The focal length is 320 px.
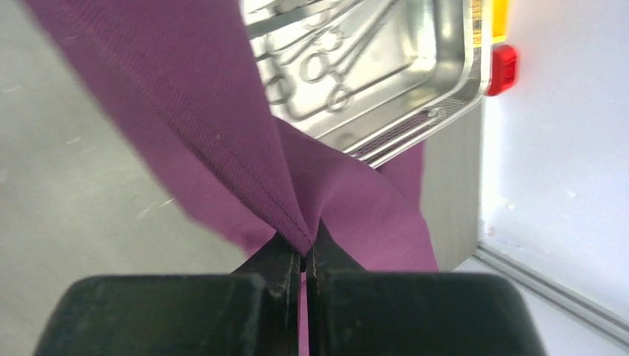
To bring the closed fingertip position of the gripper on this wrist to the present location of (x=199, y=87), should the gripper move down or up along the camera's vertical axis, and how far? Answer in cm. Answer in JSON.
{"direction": "up", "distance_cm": 4.8}

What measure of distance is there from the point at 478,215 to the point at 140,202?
1.834 feet

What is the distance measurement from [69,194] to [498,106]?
54.1 cm

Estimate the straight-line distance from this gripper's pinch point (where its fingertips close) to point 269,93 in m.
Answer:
0.181

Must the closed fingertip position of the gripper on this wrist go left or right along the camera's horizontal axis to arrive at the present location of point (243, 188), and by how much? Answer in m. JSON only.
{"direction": "left", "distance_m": 0.018}

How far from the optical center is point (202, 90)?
0.333 ft

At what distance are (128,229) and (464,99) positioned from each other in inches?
14.03

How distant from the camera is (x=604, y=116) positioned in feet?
1.246

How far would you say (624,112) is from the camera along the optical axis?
1.188 ft

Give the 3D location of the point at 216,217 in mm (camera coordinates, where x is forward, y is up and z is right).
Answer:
(311, -35, -91)

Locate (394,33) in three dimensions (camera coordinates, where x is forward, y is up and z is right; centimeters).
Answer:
(34.2, 15.9, 9.0)

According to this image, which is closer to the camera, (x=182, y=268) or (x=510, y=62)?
(x=182, y=268)

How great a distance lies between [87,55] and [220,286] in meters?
0.252

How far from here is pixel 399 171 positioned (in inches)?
16.64

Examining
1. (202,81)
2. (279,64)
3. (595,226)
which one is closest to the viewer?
(202,81)

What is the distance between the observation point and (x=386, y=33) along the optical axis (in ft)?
1.107

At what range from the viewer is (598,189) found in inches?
16.58

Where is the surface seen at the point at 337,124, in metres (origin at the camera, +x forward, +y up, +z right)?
(0.348, 0.062, 0.029)

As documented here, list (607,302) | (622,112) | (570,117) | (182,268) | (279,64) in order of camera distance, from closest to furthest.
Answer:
(279,64) → (182,268) → (622,112) → (570,117) → (607,302)

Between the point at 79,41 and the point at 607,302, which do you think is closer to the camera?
the point at 79,41

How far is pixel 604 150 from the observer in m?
0.395

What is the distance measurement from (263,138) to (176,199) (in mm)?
212

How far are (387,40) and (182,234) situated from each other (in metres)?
0.288

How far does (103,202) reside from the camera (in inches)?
10.12

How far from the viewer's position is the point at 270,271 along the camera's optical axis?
0.264 feet

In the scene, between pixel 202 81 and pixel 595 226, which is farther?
pixel 595 226

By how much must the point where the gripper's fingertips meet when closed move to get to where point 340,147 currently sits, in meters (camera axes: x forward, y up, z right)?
(0.210, 0.057, 0.037)
